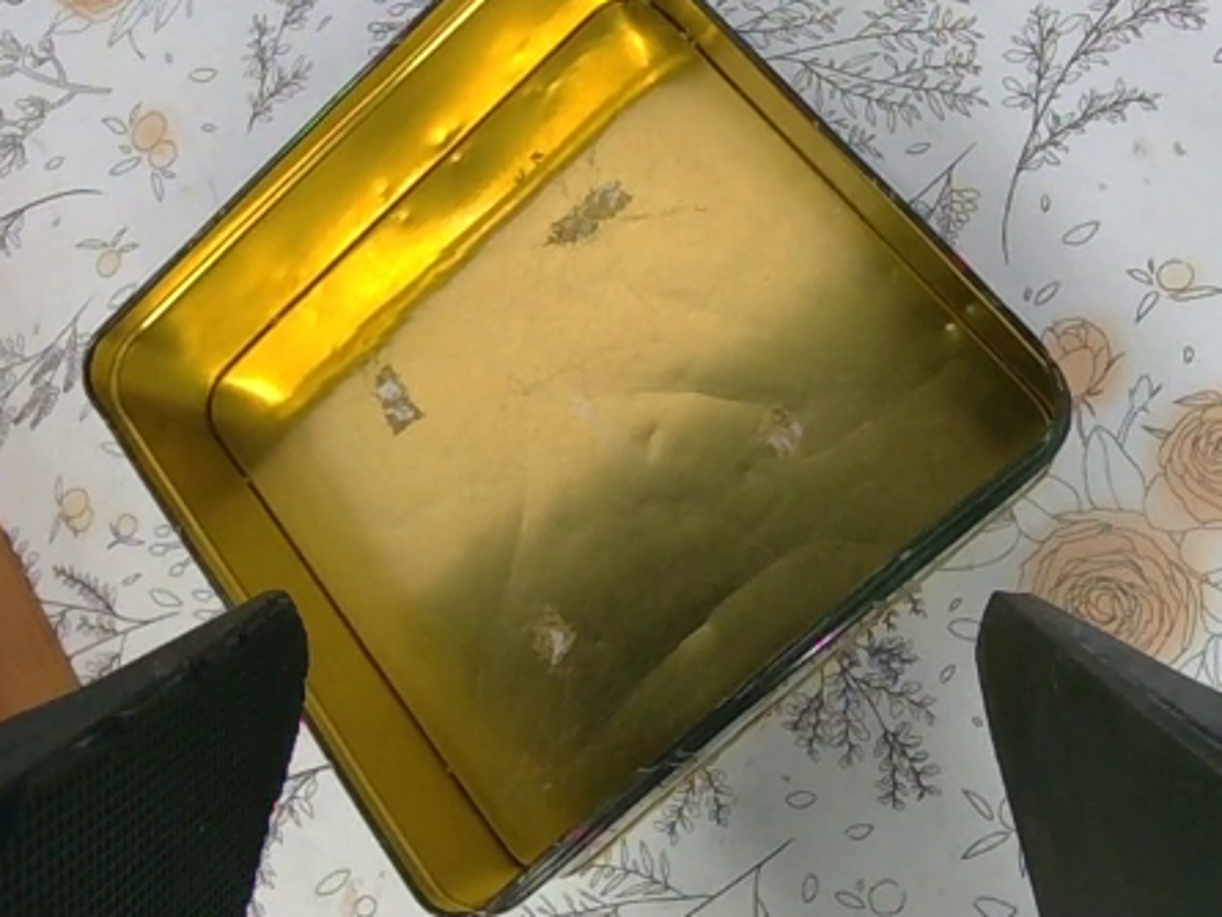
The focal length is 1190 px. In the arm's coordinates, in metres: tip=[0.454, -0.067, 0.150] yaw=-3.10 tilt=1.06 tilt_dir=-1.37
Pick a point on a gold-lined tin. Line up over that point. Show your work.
Gold-lined tin: at (564, 388)
Going straight down, the gripper lands at: (778, 641)
Offset right in the picture ≈ -0.063 m
Offset up in the picture ≈ 0.067 m
Picture right, in the arm's axes = (cos(yaw), sin(yaw)) = (cos(-3.10), sin(-3.10)) = (-0.999, -0.042)
Picture up, in the arm's axes = (-sin(yaw), cos(yaw)) = (0.042, -0.999)
Move = offset right * picture right + offset up * picture up = -0.063 * (-0.999, -0.042) + 0.067 * (0.042, -0.999) = (0.066, -0.064) m
New position = tip + move = (0.454, -0.067) + (0.066, -0.064) = (0.520, -0.131) m
Length of the move = sqrt(0.066^2 + (-0.064)^2) = 0.092 m
Lined up before the move (within 0.02 m)? 0.092 >= 0.02, so no
